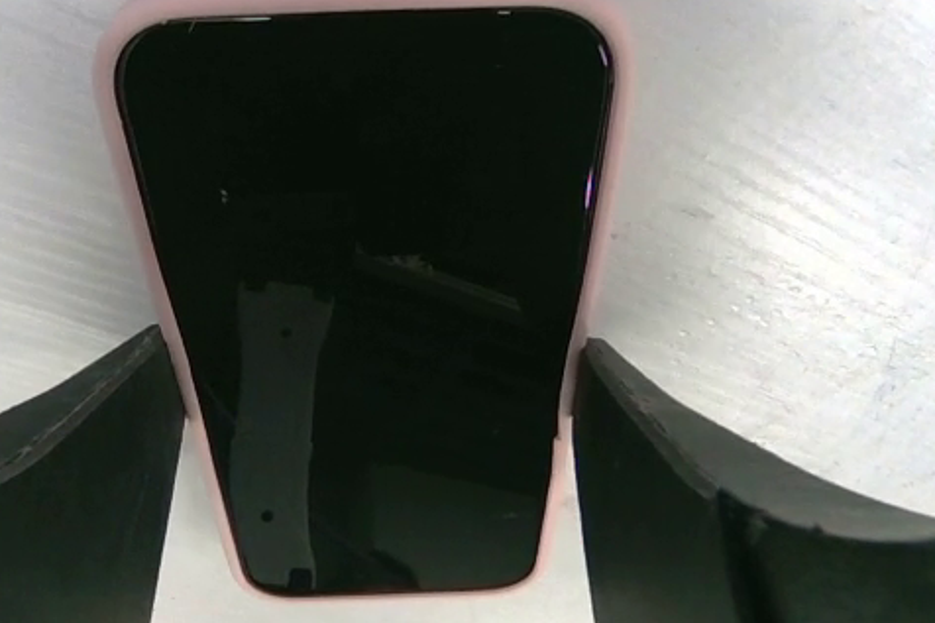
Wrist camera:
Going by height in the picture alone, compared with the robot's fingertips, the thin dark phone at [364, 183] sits higher.
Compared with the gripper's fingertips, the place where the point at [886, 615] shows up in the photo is lower.
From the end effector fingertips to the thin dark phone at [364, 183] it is 4.3 centimeters.
